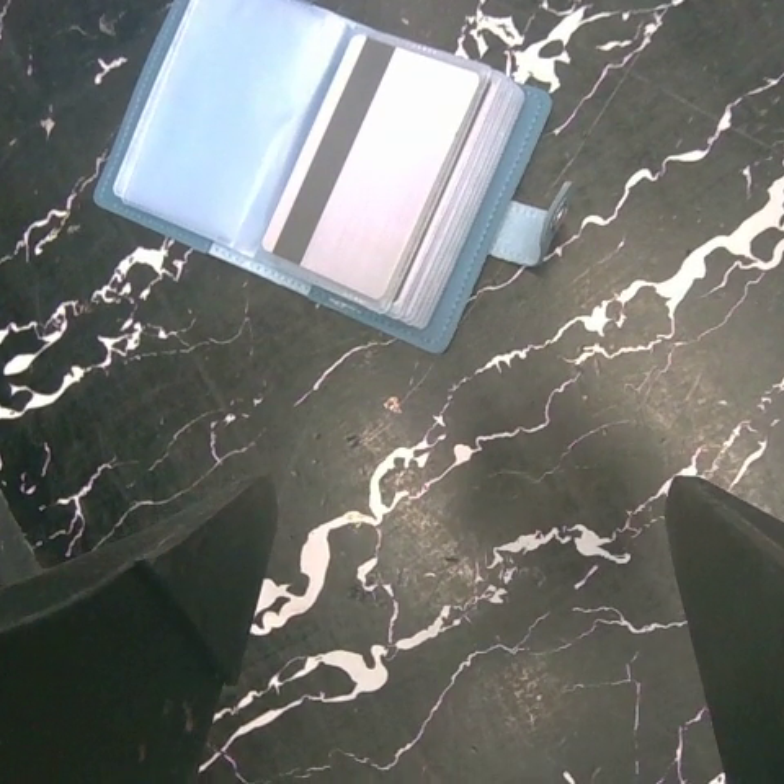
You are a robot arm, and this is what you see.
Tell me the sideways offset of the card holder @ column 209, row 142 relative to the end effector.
10 cm left
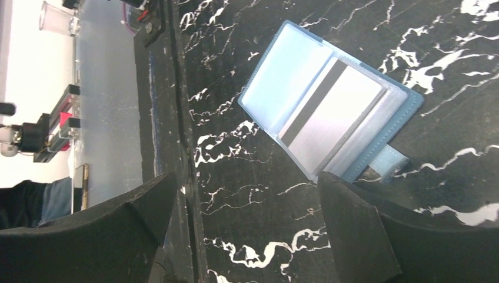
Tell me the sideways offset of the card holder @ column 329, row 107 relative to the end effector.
7 cm right
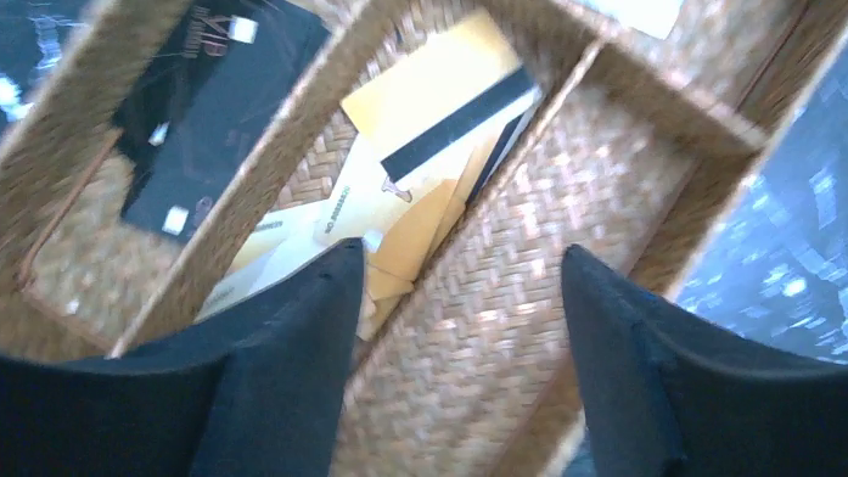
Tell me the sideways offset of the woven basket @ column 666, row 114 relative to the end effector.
9 cm right
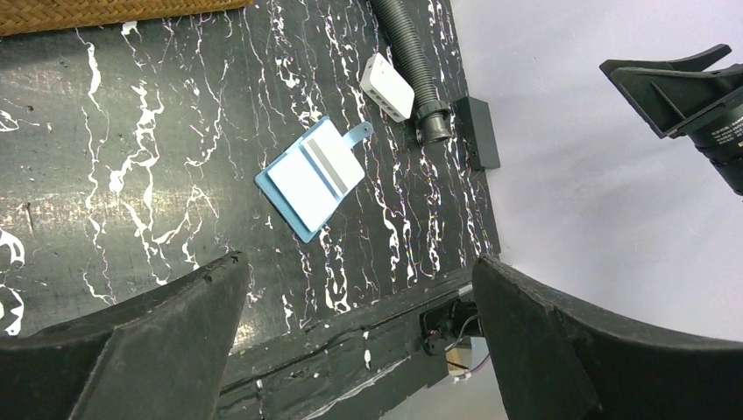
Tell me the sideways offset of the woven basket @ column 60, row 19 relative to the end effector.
25 cm left
